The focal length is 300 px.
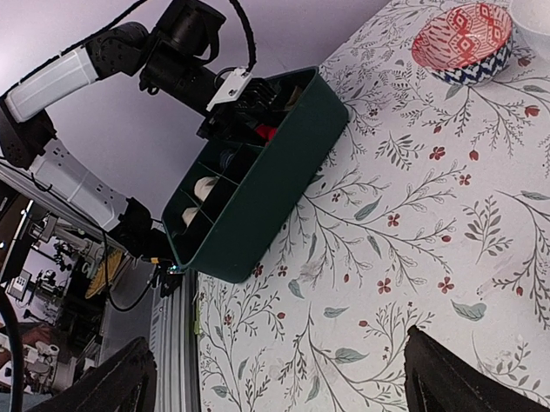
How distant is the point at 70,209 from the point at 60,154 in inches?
14.84

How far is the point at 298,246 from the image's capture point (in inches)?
13.29

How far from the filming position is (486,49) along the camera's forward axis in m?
0.238

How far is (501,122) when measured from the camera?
0.209 meters

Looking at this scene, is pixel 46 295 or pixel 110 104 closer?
pixel 110 104

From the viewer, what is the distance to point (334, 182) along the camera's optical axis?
1.140 ft

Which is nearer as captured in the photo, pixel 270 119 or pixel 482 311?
pixel 482 311

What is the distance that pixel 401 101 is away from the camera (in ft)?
1.074

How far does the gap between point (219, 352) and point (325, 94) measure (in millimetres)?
351

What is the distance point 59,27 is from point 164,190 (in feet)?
1.615

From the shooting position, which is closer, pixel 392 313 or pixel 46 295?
pixel 392 313

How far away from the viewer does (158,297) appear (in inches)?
21.98

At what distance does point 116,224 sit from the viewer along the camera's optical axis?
0.488 meters

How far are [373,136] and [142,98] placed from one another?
511 millimetres

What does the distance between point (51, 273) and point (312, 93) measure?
3923 millimetres

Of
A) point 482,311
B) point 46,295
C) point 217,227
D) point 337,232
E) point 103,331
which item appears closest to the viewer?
point 482,311

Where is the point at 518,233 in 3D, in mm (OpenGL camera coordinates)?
(175, -20, -163)

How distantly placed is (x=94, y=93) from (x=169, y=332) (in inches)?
20.87

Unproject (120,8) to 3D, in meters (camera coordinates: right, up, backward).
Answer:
(-0.315, 0.402, -0.454)

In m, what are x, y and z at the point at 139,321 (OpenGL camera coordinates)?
(-0.300, -0.256, -0.579)

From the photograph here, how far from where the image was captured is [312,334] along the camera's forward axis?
0.259m

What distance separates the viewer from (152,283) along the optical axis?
2.027 ft

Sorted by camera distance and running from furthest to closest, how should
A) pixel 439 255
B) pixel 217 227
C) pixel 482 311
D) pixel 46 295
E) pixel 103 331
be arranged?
pixel 46 295 > pixel 103 331 > pixel 217 227 > pixel 439 255 > pixel 482 311
